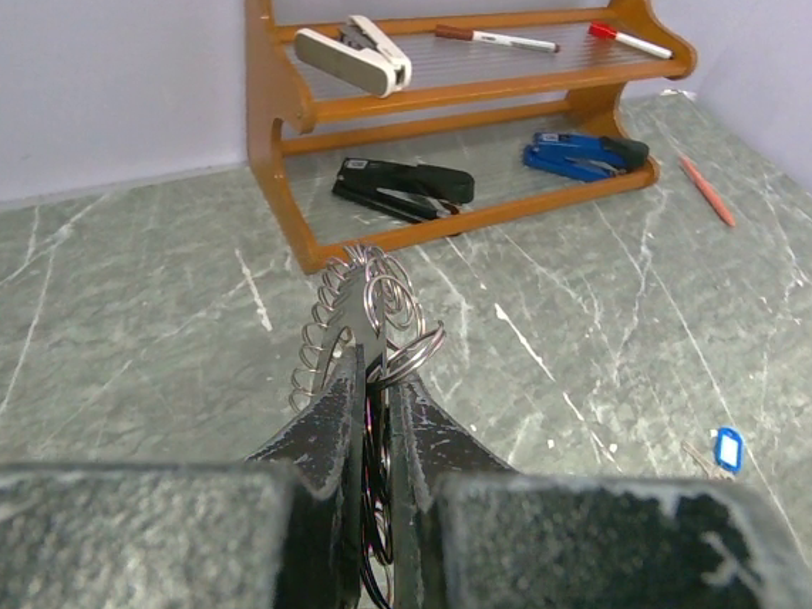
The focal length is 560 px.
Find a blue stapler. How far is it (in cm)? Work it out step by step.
Location: (573, 155)
Endpoints: (523, 152), (642, 163)
Apparent size = sqrt((642 - 523)^2 + (163 - 152)^2) = 120 px
Real size ≈ 15.3 cm
Depth = focal length * real size / apparent size = 560 * 15.3 / 120 = 71.4 cm
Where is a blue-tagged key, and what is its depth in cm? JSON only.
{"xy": [727, 448], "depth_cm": 51.2}
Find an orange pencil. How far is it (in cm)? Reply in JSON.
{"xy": [693, 174], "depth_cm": 79.1}
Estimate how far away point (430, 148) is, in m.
0.720
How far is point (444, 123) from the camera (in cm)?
74.3
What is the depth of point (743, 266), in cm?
68.7
